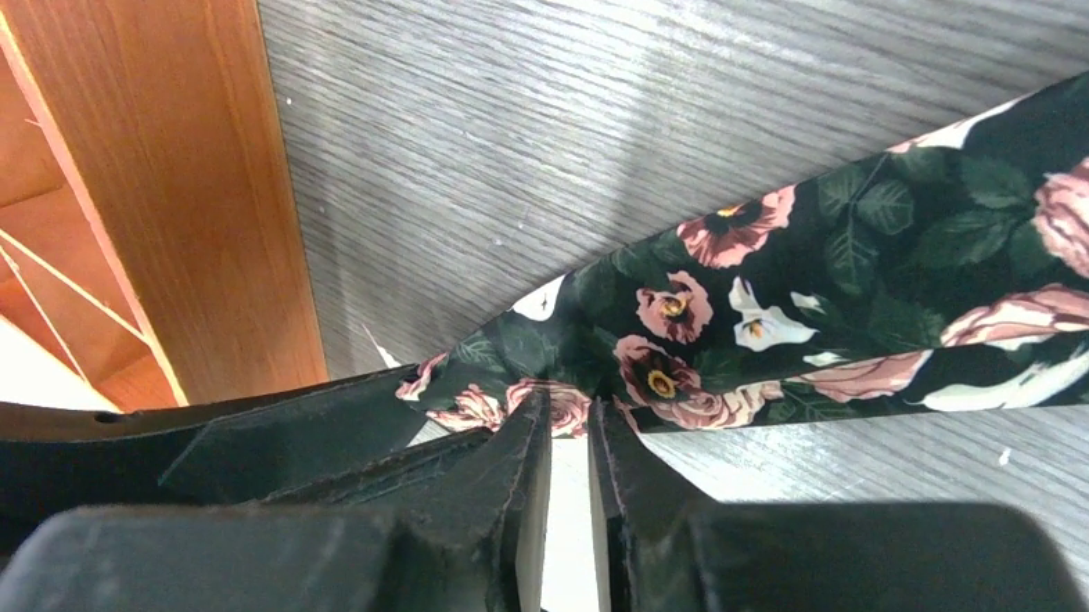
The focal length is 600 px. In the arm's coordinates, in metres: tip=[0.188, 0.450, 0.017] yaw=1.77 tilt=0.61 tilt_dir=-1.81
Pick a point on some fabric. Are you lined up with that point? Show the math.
Fabric: pixel (940, 281)
Going straight down, the gripper lands at: (568, 410)
Error right in the image ~ 0.065 m
Error up in the image ~ 0.060 m
Image right, in the arm's axes = (cos(yaw), sin(yaw)) = (cos(1.77), sin(1.77)) = (-0.198, 0.980)
Image up, in the arm's axes = (-sin(yaw), cos(yaw)) = (-0.980, -0.198)
Move = error right * image right + error up * image up = 0.065 * (-0.198, 0.980) + 0.060 * (-0.980, -0.198) = (-0.072, 0.052) m
New position = tip + move = (0.188, 0.450) + (-0.072, 0.052) = (0.116, 0.502) m
Length of the move = sqrt((-0.072)**2 + 0.052**2) = 0.089 m
Lined up (within 0.02 m)? 0.089 >= 0.02, so no
